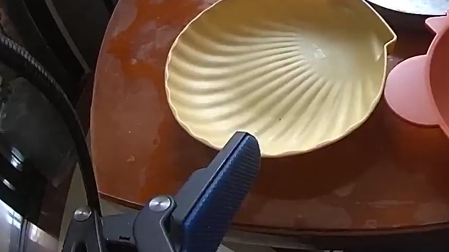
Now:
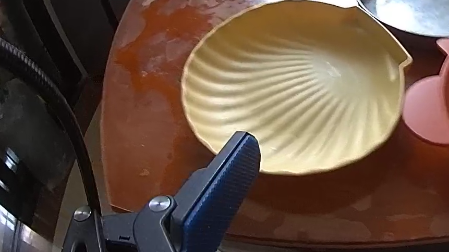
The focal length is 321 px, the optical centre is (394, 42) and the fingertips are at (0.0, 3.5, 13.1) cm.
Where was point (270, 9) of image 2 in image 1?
out of view
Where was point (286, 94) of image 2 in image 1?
[270, 76]
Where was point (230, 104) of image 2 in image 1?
[213, 88]
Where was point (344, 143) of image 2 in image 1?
[326, 125]
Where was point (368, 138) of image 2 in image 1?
[350, 119]
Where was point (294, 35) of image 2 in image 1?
[281, 17]
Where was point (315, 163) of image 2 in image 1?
[295, 146]
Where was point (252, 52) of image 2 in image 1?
[237, 36]
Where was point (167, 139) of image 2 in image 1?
[153, 125]
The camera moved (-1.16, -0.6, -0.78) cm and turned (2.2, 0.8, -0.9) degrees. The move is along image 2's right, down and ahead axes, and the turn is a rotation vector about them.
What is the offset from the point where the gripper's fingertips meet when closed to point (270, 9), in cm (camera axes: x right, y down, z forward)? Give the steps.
In image 1: out of view, so can't triangulate
Estimated depth ≈ 23.8 cm
Right of the camera ≈ -9.7 cm
Down from the camera ≈ -2.6 cm
Offset = (right, down, depth) − fingertips = (-9.7, -2.6, 23.8) − (0.0, 3.5, 13.1) = (-9.7, -6.1, 10.7) cm
Is that point where the fingertips would close? no
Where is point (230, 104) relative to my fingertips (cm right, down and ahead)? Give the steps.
In image 1: (213, 88)
Lens distortion: too large to triangulate
Estimated depth ≈ 18.3 cm
Right of the camera ≈ -10.4 cm
Down from the camera ≈ 4.0 cm
Offset = (right, down, depth) − fingertips = (-10.4, 4.0, 18.3) − (0.0, 3.5, 13.1) = (-10.4, 0.5, 5.2) cm
Is that point where the fingertips would close? no
